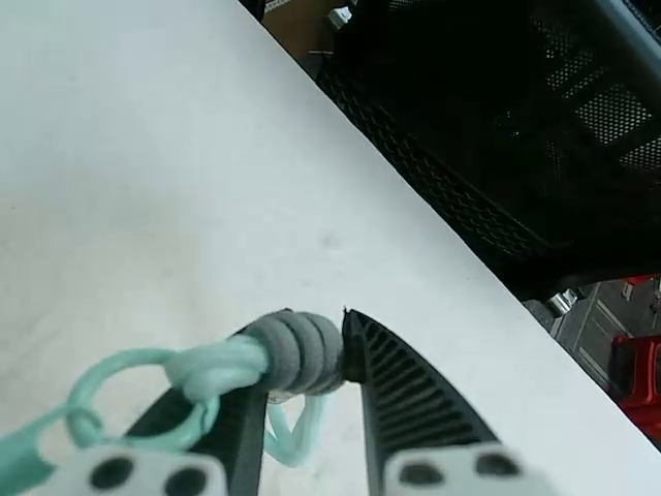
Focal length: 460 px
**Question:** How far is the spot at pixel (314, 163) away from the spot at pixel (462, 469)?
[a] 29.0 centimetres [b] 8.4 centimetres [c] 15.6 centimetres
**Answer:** a

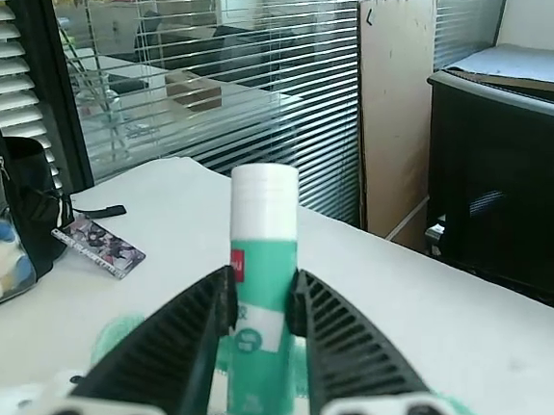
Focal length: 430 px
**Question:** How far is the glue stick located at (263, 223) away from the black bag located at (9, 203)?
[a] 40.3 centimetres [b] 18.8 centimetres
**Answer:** a

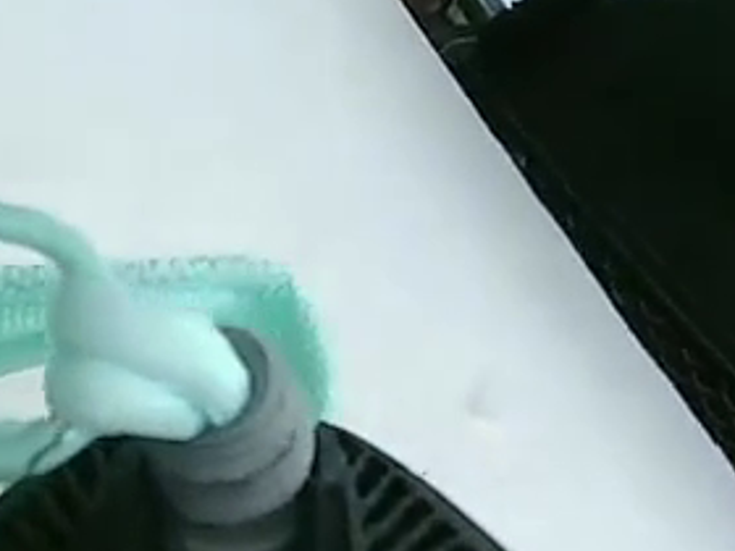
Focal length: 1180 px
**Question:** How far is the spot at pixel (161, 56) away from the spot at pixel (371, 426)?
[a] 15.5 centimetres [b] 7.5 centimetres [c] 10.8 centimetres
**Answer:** a

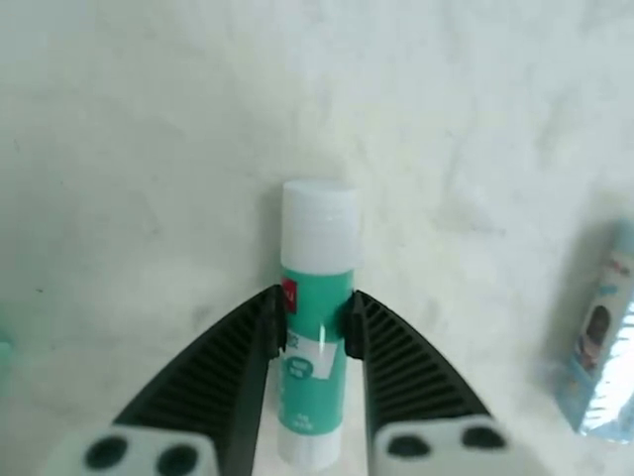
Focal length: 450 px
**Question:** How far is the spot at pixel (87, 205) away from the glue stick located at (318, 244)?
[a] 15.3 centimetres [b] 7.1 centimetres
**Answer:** b

